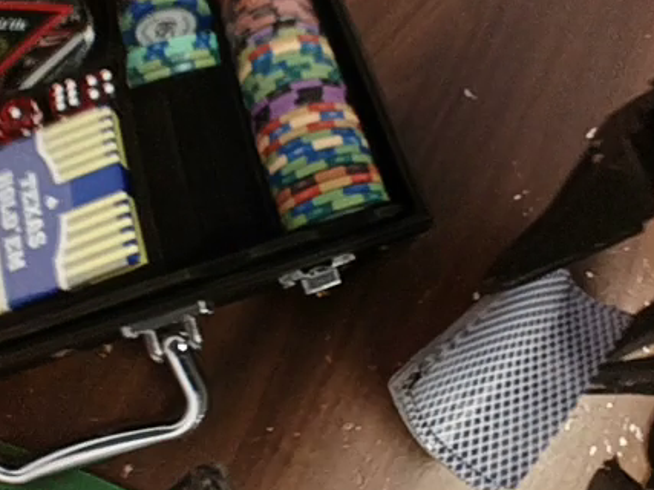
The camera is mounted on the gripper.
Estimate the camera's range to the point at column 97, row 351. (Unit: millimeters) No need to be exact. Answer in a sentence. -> The estimated depth of the point at column 97, row 351 from the camera is 189 mm.
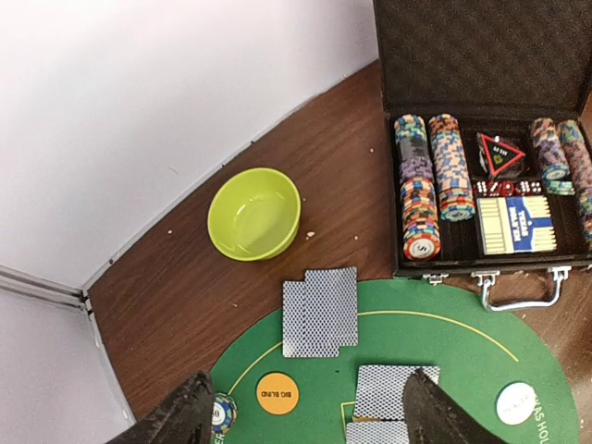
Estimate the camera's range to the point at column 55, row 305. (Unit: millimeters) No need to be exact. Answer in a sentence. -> The estimated depth of the point at column 55, row 305 from the camera is 413 mm.
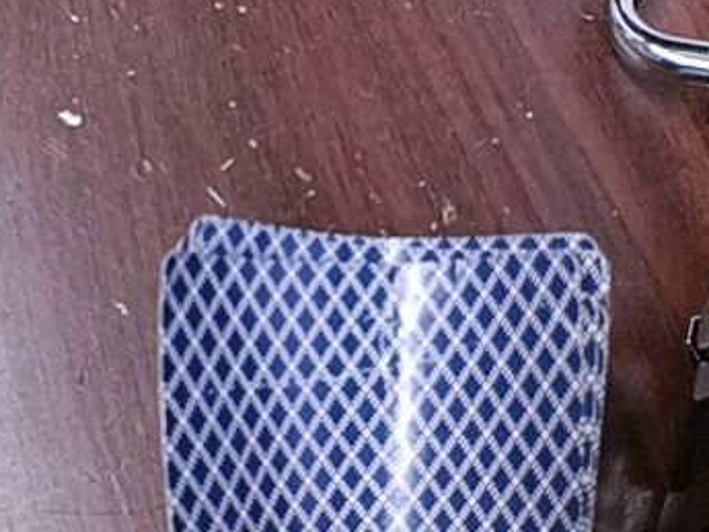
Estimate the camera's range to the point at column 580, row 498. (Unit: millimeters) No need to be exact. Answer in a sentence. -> The estimated depth of the point at column 580, row 498 from the camera is 82 mm.
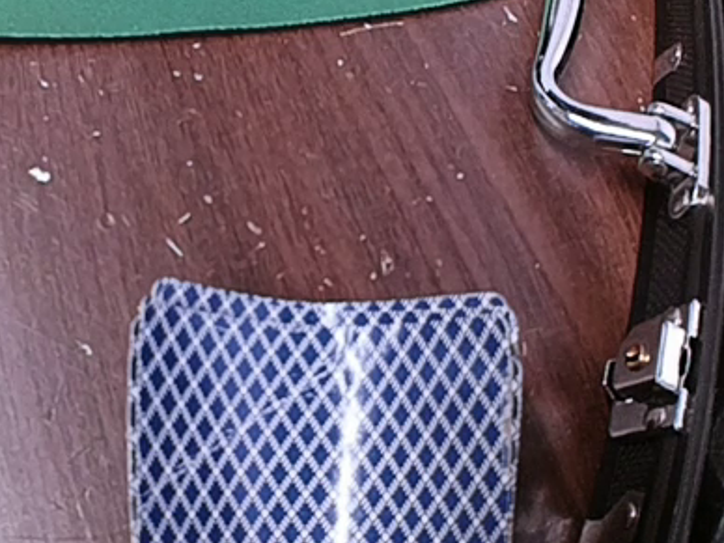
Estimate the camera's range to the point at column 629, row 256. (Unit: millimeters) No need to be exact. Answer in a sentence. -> The estimated depth of the point at column 629, row 256 from the camera is 152 mm.
